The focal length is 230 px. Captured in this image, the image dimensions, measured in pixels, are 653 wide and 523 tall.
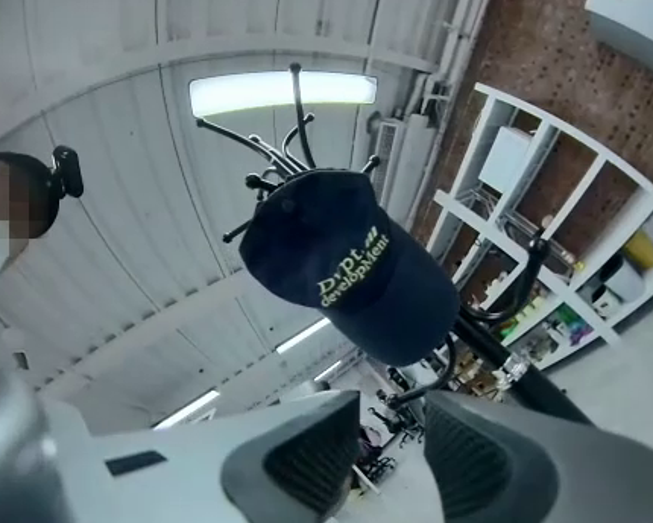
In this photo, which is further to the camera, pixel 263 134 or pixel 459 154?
pixel 459 154

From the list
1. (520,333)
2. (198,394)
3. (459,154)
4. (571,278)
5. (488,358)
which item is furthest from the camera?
(198,394)

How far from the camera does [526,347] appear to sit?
1786 mm

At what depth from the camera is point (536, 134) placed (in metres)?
0.99

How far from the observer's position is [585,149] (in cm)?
100.5

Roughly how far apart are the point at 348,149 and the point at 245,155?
1008mm

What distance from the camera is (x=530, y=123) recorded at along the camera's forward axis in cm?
133.0

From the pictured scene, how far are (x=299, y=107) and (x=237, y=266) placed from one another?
2210 mm

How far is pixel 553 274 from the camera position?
117.3 cm

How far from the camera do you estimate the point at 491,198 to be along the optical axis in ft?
6.28

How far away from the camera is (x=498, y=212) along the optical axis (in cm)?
144.0

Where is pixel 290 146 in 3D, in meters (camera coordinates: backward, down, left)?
(-1.888, -0.957, 0.328)

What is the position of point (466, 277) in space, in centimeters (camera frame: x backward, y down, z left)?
(-248.9, 18.4, -173.6)

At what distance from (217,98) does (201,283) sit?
1.69 m

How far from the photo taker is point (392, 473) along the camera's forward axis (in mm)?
3016

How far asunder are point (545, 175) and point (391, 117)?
1.65 metres

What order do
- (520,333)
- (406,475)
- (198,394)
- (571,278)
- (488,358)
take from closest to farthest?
(488,358), (571,278), (520,333), (406,475), (198,394)

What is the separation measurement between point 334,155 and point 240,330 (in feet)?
7.98

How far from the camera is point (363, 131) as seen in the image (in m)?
2.13

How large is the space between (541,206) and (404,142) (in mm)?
1487

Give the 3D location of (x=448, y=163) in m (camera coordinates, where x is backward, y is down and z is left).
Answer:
(-2.278, -1.166, -1.339)

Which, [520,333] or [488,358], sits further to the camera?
[520,333]
